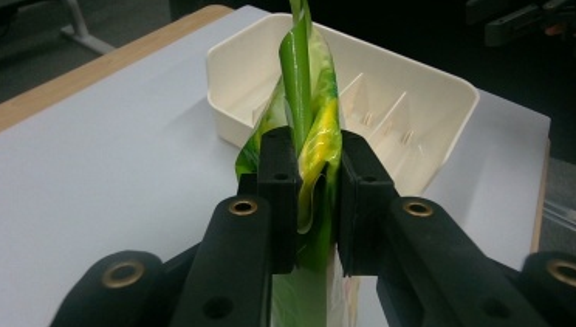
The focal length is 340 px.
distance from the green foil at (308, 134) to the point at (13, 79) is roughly one hundred ninety centimetres
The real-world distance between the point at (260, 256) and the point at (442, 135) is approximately thirty-three centimetres.
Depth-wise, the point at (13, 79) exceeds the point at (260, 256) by one hundred forty-four centimetres.
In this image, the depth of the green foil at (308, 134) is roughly ten centimetres.
